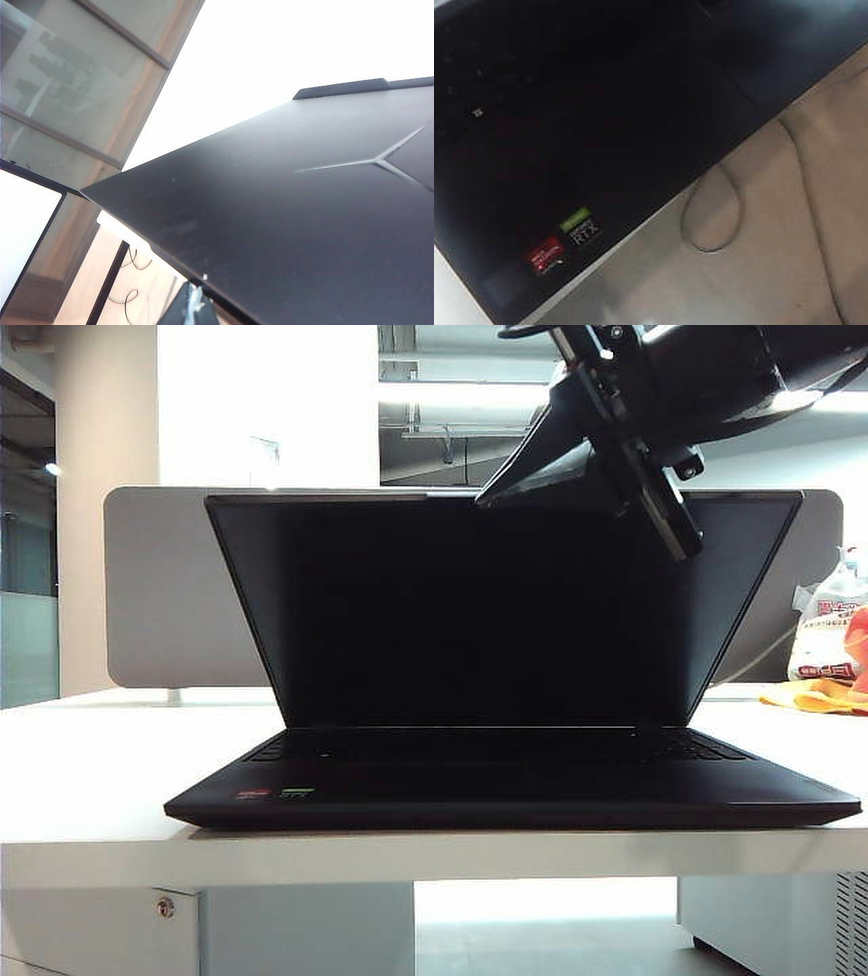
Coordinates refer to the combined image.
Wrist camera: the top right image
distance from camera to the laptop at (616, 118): 38 cm
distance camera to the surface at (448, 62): 39 cm
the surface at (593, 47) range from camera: 40 cm
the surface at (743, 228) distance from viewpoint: 116 cm
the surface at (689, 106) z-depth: 38 cm
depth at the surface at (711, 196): 118 cm
